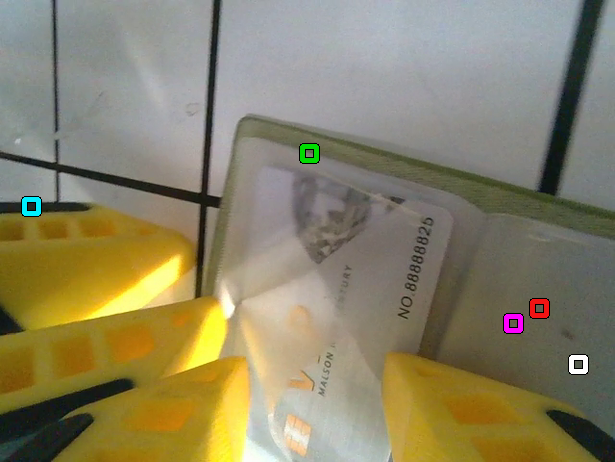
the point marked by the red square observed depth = 76 millimetres
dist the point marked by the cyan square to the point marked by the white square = 155 millimetres
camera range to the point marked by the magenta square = 79 millimetres
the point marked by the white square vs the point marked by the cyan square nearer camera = the point marked by the white square
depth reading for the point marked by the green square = 105 millimetres
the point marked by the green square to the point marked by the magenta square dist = 64 millimetres
